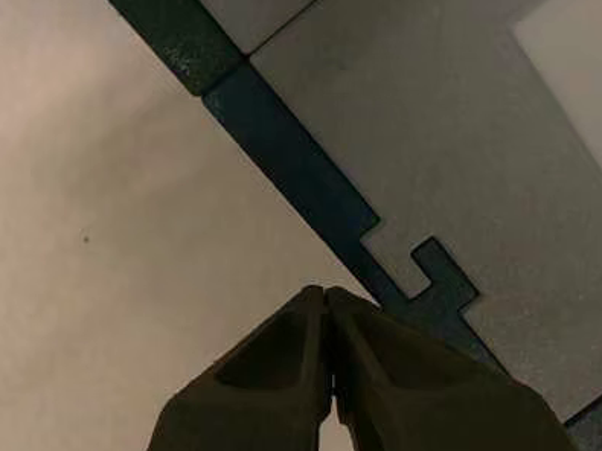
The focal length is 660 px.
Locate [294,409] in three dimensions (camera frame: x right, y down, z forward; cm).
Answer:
(-0.1, 2.3, 8.5)

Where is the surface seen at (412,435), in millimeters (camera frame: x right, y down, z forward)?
(13, 25, 82)

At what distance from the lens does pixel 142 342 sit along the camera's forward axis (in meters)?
0.200

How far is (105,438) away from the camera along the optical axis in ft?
0.682

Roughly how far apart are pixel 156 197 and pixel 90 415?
74 mm

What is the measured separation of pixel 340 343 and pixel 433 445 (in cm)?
4.3

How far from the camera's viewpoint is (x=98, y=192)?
184mm

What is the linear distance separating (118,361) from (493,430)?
14.6 centimetres

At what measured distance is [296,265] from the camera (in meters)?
0.196

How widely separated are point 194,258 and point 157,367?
3.7 cm

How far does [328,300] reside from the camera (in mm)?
127

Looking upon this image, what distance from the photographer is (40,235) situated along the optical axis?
18.6cm

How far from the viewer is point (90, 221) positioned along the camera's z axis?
0.612 ft

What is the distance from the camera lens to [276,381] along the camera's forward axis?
92 millimetres

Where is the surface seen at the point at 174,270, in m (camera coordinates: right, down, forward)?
(-0.037, 0.013, 0.194)

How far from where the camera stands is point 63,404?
0.666 ft
